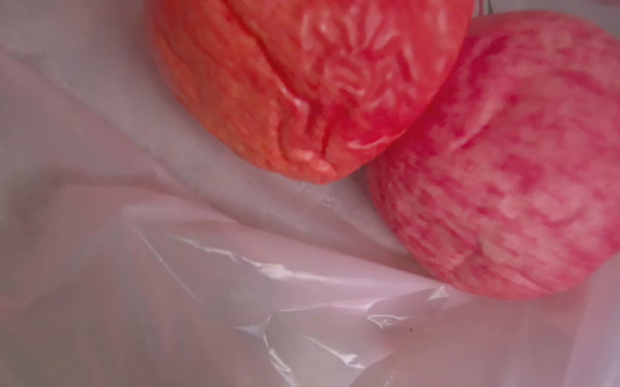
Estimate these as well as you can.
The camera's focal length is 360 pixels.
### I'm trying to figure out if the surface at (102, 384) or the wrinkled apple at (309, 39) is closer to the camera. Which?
the wrinkled apple at (309, 39)

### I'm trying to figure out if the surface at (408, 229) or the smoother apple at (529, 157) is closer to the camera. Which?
the smoother apple at (529, 157)

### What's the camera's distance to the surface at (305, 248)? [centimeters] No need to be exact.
approx. 12 cm

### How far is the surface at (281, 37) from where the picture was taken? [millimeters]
approx. 68 mm

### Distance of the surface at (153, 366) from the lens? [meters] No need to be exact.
approx. 0.10 m

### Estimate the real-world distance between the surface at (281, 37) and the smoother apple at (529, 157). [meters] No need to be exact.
approx. 0.06 m

